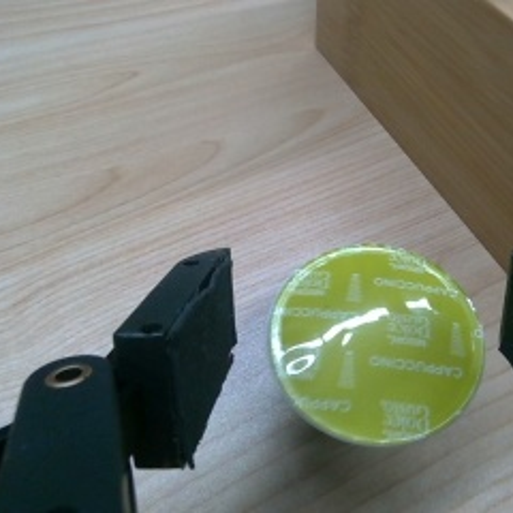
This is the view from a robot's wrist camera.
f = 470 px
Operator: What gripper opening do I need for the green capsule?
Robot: ~4.8 centimetres.
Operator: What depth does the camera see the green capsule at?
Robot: ~10.9 centimetres.
